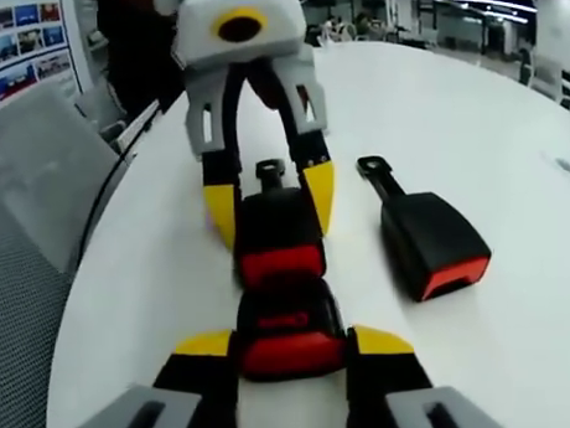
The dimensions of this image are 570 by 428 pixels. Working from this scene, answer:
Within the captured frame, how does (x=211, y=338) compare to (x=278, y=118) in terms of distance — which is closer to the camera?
(x=211, y=338)

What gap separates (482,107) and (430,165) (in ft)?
1.00

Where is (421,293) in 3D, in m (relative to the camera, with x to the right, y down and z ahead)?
(0.072, 0.042, 0.120)

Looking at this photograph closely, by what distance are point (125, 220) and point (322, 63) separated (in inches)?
28.60

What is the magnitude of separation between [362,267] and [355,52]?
1020 millimetres

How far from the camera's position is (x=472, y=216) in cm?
16.9

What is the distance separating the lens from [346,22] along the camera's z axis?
466.6 cm

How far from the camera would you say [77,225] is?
222 millimetres

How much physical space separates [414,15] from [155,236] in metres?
6.40

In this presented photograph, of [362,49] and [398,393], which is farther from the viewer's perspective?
[362,49]

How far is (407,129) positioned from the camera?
29.2 cm

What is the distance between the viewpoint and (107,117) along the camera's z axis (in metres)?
1.42

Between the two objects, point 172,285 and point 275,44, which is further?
point 172,285

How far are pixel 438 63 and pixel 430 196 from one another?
0.88m

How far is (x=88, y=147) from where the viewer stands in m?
0.27

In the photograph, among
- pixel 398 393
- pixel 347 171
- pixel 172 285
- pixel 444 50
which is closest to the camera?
pixel 398 393

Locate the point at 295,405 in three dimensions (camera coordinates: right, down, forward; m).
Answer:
(0.005, 0.089, 0.098)

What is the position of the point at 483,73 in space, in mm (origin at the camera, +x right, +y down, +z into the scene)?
(714, -504, 629)

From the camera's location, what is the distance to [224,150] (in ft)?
0.54

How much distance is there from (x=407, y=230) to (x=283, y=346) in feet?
0.30

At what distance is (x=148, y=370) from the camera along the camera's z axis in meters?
0.12

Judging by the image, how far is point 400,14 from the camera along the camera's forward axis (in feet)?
13.28

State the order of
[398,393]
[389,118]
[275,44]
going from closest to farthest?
[398,393], [275,44], [389,118]
